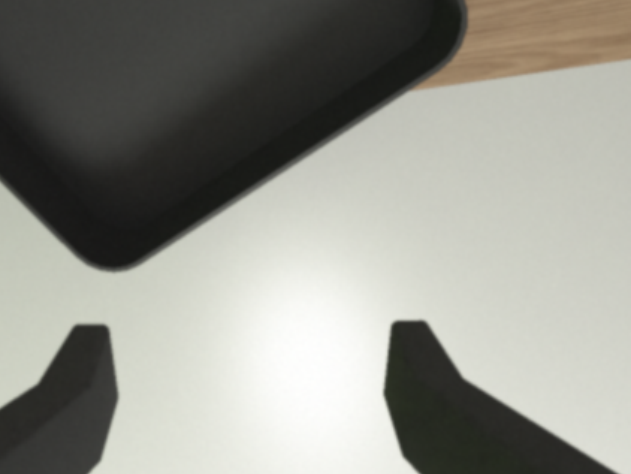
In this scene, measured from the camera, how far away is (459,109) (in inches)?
14.99

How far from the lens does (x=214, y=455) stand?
510 millimetres

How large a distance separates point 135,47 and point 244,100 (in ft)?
0.23

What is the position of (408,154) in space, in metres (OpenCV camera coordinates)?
(0.059, -0.053, 0.392)

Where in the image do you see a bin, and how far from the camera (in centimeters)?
[145, 32], 32.9 centimeters

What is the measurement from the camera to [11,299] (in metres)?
0.41

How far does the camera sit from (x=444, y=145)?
1.285 feet

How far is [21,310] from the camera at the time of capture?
41.6 cm

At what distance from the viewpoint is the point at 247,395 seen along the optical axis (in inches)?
18.89

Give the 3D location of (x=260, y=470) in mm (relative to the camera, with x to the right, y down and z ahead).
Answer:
(-48, 205, 525)

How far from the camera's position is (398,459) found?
0.54 meters

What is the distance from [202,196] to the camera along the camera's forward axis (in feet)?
1.20

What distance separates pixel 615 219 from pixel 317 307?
0.696ft
